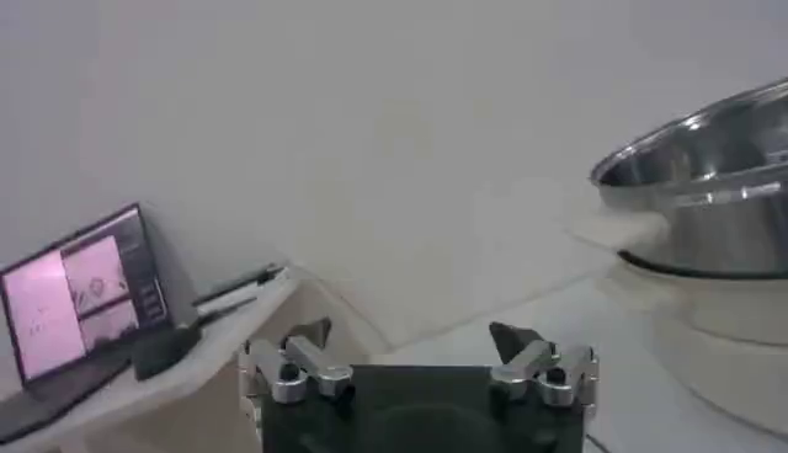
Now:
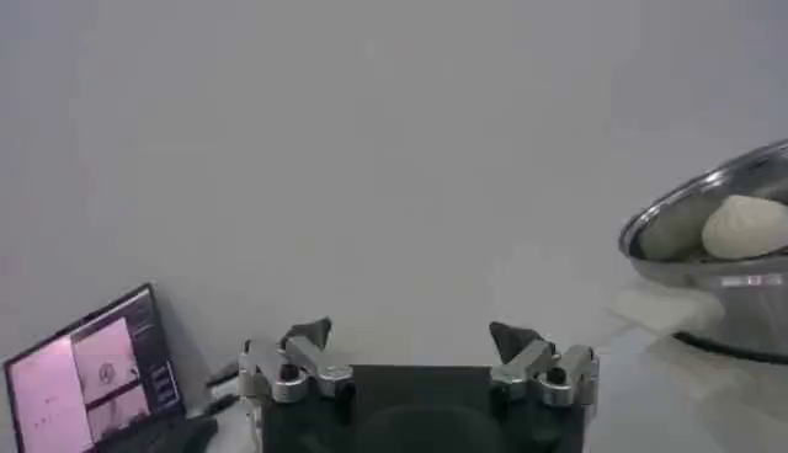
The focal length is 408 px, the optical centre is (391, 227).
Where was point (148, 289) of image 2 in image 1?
[136, 209]
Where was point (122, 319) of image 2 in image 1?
[111, 237]
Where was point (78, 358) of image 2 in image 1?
[68, 272]
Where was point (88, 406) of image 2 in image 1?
[79, 317]
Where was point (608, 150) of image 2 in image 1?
[599, 95]
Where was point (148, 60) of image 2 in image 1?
out of view
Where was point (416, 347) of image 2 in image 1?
[396, 279]
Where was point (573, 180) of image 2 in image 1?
[561, 123]
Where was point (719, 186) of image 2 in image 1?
[696, 130]
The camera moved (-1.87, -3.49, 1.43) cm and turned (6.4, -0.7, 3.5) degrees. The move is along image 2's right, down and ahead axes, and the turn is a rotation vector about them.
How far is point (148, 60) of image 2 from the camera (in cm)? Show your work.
Same point in image 1: out of view, so can't triangulate
Estimated depth ~ 69.8 cm
